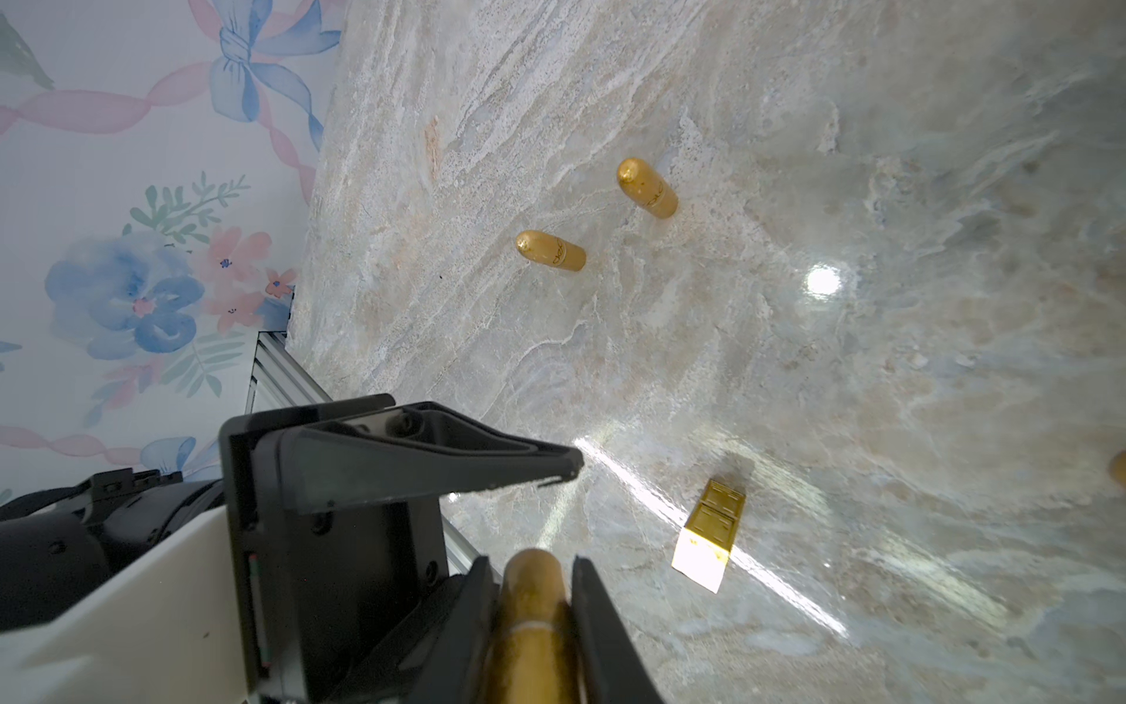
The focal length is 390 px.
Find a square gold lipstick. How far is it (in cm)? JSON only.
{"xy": [711, 530], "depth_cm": 20.3}
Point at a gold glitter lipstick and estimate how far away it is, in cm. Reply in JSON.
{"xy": [533, 604], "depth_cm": 7.9}
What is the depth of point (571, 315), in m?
0.310
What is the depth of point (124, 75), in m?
0.384
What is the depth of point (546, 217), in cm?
31.8
